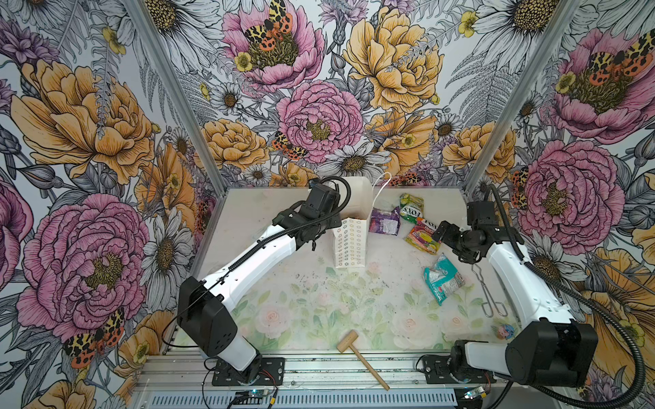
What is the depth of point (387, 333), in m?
0.832
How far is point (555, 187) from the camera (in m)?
0.792
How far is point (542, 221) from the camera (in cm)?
84.3
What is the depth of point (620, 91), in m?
0.614
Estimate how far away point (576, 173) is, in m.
0.725
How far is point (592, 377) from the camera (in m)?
0.684
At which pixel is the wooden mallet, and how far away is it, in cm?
(346, 343), 78.7 cm
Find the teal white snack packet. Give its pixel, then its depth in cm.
(443, 279), 89.2 cm
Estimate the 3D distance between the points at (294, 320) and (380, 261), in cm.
37.7
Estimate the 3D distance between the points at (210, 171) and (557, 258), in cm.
132.7
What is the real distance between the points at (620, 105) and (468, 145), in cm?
50.1
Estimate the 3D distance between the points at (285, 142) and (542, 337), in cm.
99.3
